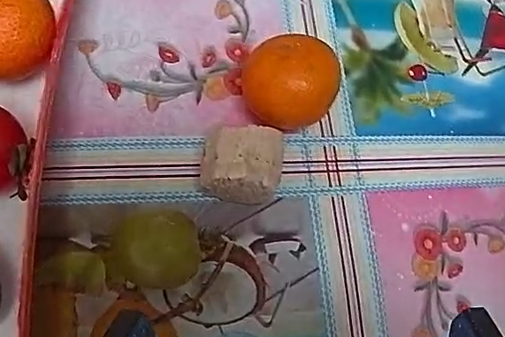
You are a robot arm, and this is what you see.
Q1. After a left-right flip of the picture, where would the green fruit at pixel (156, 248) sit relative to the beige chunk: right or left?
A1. right

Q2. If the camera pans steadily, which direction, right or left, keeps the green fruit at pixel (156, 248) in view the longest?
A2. left

